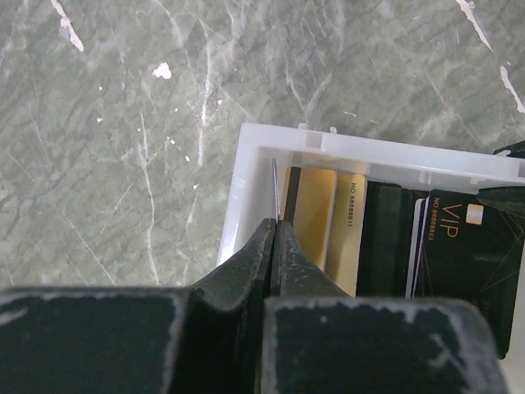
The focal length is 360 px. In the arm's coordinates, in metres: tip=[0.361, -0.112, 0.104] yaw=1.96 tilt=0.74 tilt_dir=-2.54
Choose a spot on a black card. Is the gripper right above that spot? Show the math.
Black card: pixel (473, 241)
Where the gripper would land: (314, 206)
Error right in the picture ≈ 0.088 m
Error up in the picture ≈ -0.020 m
Picture right, in the arm's axes = (cos(yaw), sin(yaw)) = (cos(1.96), sin(1.96)) = (-0.379, 0.925)
Picture up, in the arm's axes = (-sin(yaw), cos(yaw)) = (-0.925, -0.379)
Move = error right * picture right + error up * picture up = 0.088 * (-0.379, 0.925) + (-0.020) * (-0.925, -0.379) = (-0.015, 0.089) m
Target = tip + move = (0.361, -0.112) + (-0.015, 0.089) = (0.346, -0.023) m
Length of the move = sqrt((-0.015)^2 + 0.089^2) = 0.090 m
Lined up (within 0.02 m)? 0.090 >= 0.02, so no
